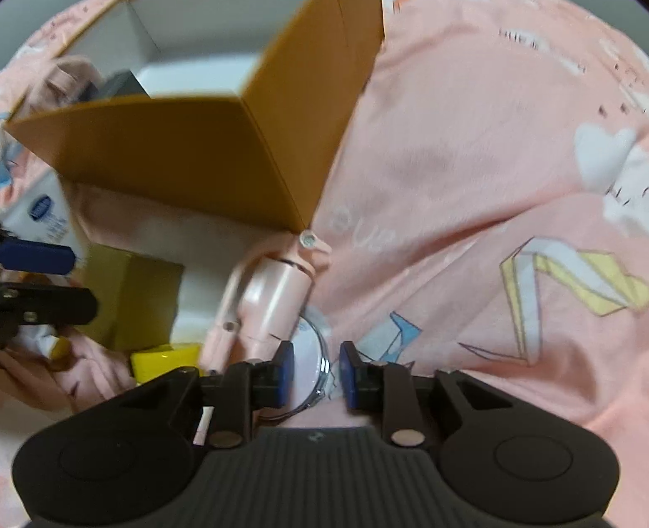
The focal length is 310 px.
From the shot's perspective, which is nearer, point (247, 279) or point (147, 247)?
point (247, 279)

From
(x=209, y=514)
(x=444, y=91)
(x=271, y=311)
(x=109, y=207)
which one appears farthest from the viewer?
(x=109, y=207)

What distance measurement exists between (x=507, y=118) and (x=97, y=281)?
0.951 feet

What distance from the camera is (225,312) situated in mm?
160

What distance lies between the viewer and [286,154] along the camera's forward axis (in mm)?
132

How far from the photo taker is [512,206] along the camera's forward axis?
6.10 inches

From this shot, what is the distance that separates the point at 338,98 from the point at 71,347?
27.0 centimetres

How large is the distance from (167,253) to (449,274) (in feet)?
0.611

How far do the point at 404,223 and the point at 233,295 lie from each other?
102mm

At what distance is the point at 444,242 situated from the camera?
0.161 m

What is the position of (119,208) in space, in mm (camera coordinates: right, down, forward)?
(-176, -50, 225)

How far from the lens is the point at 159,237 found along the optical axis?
21.1 cm

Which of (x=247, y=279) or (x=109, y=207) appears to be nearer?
(x=247, y=279)

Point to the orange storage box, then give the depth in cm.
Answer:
(190, 161), 13.9 cm

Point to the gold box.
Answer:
[131, 294]

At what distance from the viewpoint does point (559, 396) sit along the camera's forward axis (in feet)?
0.270

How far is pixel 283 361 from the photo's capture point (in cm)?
11.0

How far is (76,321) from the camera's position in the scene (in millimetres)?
115

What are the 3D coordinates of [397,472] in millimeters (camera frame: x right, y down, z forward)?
(13, 35, 44)
